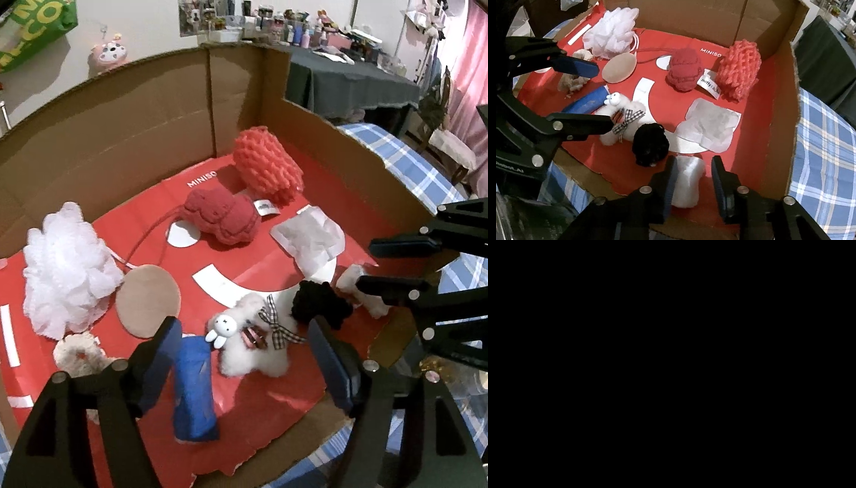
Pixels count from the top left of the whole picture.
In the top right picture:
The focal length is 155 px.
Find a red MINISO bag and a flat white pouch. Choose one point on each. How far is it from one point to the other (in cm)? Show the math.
Red MINISO bag: at (757, 124), depth ≈ 16.7 cm
Flat white pouch: at (709, 125), depth ≈ 16.1 cm
Gap in the image plane ≈ 5.6 cm
Depth gap = 16.7 − 16.1 = 0.6 cm
Straight-line distance = √(gap in the image plane² + depth gap²) = √(5.6² + 0.6²) = 5.6 cm
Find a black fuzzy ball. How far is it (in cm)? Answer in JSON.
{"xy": [650, 144], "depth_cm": 12.8}
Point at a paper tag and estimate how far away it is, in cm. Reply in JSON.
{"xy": [709, 83], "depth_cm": 18.4}
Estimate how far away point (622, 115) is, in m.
0.158
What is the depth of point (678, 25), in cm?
23.3
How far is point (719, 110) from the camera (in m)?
0.173
